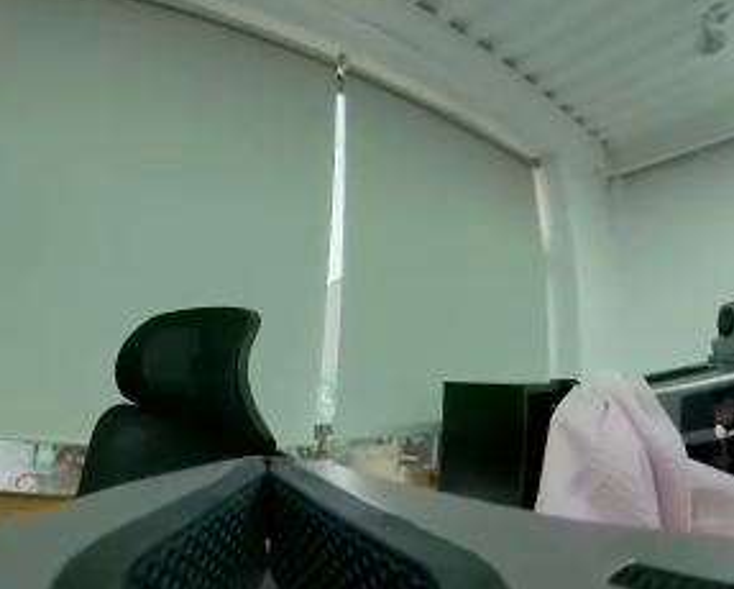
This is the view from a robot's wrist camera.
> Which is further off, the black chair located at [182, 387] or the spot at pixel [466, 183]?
spot at pixel [466, 183]
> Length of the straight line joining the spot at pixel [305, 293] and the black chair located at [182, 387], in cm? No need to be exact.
113
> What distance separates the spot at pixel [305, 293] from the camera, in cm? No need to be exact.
158
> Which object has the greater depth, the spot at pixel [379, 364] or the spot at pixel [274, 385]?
spot at pixel [379, 364]
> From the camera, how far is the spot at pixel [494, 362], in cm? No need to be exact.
232
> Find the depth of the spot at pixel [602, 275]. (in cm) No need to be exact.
300
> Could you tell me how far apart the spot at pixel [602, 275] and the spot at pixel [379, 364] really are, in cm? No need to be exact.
224
